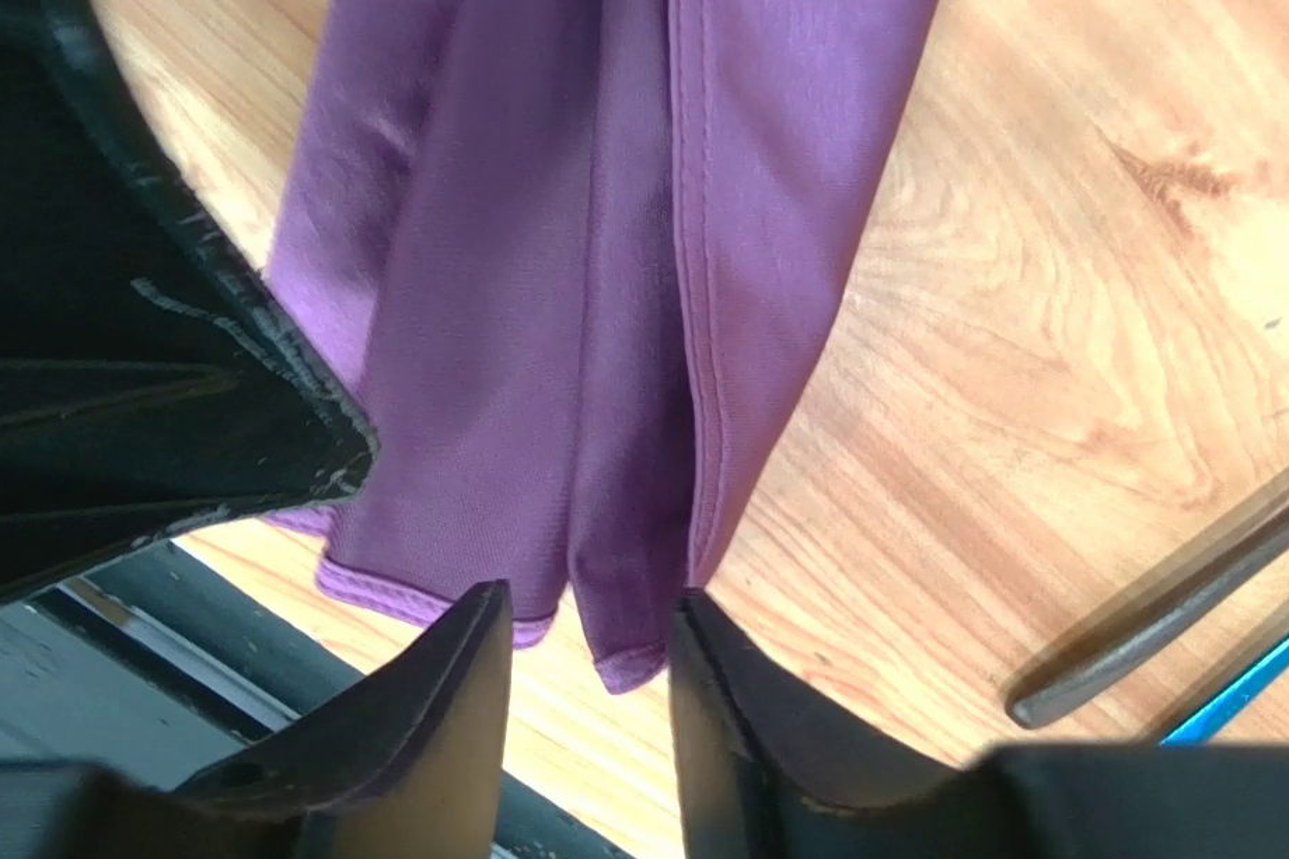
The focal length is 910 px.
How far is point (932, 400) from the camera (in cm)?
19.5
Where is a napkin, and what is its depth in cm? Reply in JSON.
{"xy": [631, 315], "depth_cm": 16.4}
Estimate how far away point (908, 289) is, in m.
0.19
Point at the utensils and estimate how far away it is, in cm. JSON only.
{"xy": [1274, 541], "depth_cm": 19.9}
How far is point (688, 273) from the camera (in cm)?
15.5
